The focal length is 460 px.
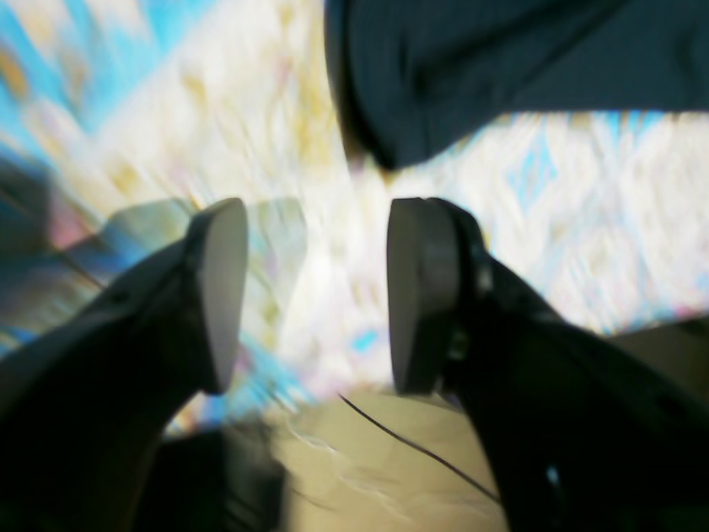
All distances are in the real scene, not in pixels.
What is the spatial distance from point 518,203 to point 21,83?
18.8 cm

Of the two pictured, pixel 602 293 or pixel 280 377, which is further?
pixel 602 293

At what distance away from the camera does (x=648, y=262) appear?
10.72 inches

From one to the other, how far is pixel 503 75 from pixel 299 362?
14.0 centimetres

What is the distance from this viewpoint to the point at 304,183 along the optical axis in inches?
6.20

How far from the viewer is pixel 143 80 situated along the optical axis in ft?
0.411

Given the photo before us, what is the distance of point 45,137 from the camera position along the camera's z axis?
4.68 inches

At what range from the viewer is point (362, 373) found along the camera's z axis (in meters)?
0.197

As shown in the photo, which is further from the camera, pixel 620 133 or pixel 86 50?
pixel 620 133

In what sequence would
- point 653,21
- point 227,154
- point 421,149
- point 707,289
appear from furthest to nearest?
point 707,289 → point 653,21 → point 421,149 → point 227,154

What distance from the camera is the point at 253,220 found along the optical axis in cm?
15.3

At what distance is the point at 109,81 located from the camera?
0.121 m

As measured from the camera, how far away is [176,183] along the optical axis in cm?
13.8

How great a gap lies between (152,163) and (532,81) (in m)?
0.153

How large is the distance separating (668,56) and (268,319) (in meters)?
0.231

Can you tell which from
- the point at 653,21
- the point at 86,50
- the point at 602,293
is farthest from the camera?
the point at 602,293

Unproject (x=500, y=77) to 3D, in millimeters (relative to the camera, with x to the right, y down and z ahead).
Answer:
(58, -75, 183)

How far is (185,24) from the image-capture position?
0.126 m

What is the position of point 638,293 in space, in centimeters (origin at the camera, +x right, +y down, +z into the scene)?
(16.7, 1.6, 27.7)

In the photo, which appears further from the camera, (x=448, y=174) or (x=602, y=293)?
(x=602, y=293)

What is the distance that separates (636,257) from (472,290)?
0.226m

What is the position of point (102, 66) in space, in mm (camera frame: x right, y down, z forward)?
(-69, -54, 120)

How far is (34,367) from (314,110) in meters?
0.115
